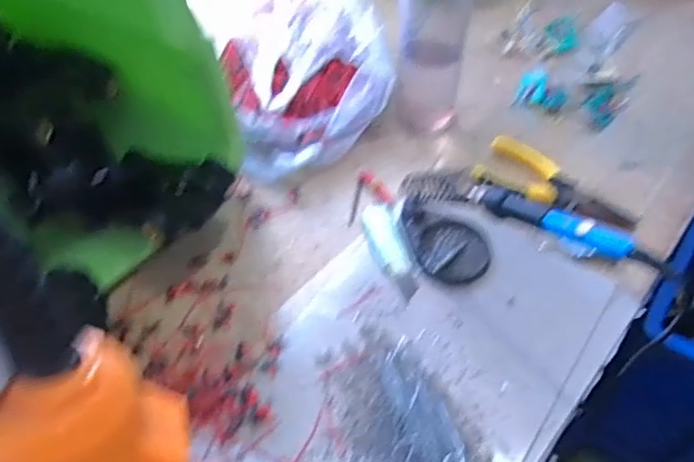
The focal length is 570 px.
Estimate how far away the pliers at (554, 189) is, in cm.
55.7
